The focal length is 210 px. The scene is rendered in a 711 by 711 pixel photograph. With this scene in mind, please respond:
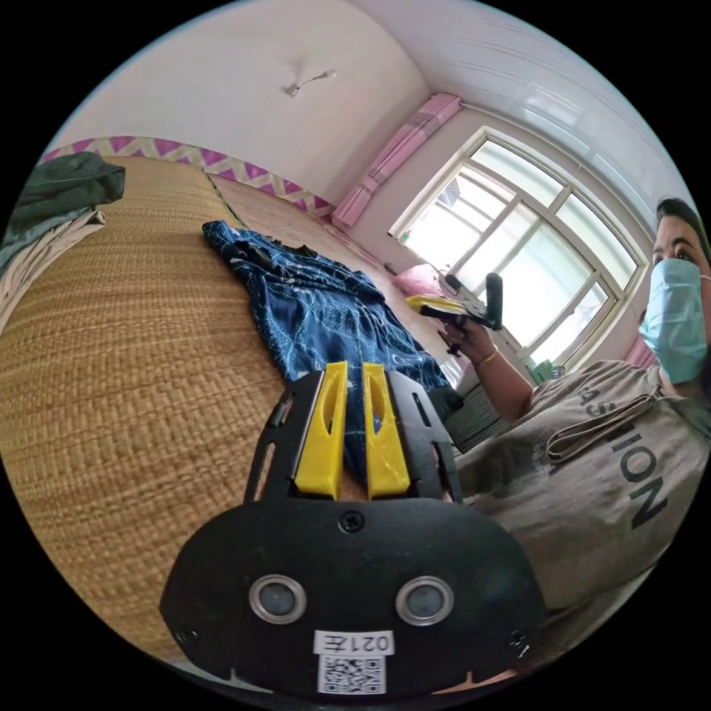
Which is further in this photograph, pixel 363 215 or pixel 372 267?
pixel 363 215

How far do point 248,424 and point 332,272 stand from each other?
47.4 centimetres

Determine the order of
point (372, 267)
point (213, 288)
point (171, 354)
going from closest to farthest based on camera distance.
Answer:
1. point (171, 354)
2. point (213, 288)
3. point (372, 267)

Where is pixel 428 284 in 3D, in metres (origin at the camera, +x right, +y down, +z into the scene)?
(0.421, -0.470, 1.179)

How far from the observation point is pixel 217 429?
140 mm

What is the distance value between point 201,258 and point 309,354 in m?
0.245

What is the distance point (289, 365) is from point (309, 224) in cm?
126.7

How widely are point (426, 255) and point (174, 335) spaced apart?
1.971m

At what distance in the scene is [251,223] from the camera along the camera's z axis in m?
0.534

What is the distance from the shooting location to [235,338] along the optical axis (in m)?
0.214

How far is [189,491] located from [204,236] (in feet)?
1.410

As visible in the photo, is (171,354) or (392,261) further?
(392,261)

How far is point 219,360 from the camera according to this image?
0.597 feet

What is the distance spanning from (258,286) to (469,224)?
6.406ft

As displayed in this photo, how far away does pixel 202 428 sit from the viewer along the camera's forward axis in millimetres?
132

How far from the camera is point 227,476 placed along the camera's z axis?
4.80 inches

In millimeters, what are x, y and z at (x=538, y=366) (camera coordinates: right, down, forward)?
(1374, 36, 1252)

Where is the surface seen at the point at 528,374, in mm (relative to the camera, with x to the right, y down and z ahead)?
(1351, 97, 1340)

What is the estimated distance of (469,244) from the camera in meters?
1.498

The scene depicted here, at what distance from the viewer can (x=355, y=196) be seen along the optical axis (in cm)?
161.4

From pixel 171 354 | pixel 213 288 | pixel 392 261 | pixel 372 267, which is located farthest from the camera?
pixel 392 261

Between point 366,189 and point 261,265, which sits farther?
point 366,189

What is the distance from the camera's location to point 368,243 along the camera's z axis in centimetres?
180.8
